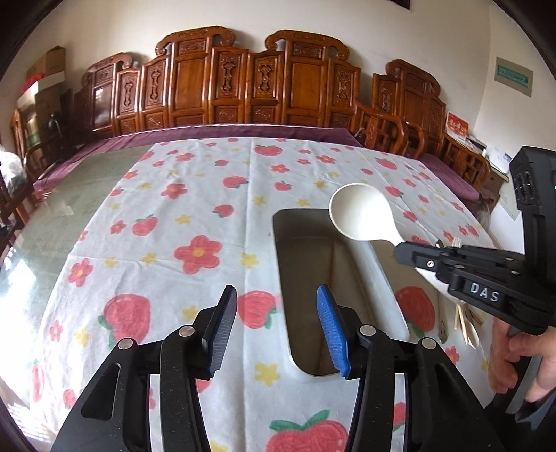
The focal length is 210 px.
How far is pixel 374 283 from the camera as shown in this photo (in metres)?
0.238

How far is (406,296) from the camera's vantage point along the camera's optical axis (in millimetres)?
261

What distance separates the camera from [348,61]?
3.212 ft

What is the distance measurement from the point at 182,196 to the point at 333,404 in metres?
0.410

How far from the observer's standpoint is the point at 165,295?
234mm

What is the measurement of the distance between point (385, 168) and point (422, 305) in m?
0.471

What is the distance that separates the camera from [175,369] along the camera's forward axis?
0.054 metres

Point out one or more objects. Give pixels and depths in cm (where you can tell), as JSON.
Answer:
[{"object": "tray", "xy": [283, 264]}, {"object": "strawberry-and-flower cloth", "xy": [195, 216], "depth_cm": 34.3}]

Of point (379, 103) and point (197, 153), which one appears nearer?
point (197, 153)

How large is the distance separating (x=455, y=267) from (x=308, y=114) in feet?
4.258

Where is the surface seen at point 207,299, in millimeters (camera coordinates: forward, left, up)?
(240, 84, -75)

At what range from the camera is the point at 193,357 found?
66mm

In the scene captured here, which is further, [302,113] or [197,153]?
[302,113]

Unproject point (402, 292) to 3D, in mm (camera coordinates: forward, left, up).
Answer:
(266, -183, -81)

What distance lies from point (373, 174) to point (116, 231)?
61.3cm

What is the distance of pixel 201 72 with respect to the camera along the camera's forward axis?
3.104ft

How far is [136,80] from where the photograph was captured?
2.904 feet

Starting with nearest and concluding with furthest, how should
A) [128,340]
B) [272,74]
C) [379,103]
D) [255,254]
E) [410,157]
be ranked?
[128,340]
[255,254]
[410,157]
[272,74]
[379,103]
